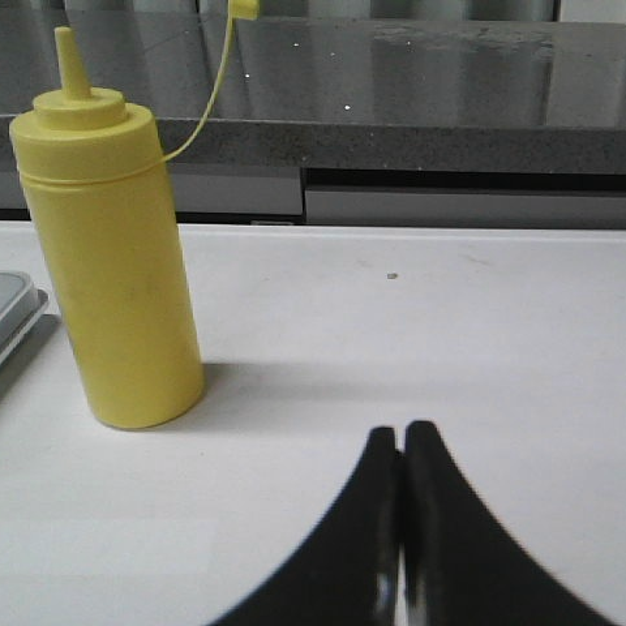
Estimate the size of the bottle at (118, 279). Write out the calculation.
Actual size ≈ 19.5 cm
Endpoints: (58, 29), (154, 425)
Size in pixels = sqrt((154 - 58)^2 + (425 - 29)^2) = 407 px
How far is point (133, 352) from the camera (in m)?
0.322
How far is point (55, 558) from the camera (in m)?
0.281
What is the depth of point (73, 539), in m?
0.290
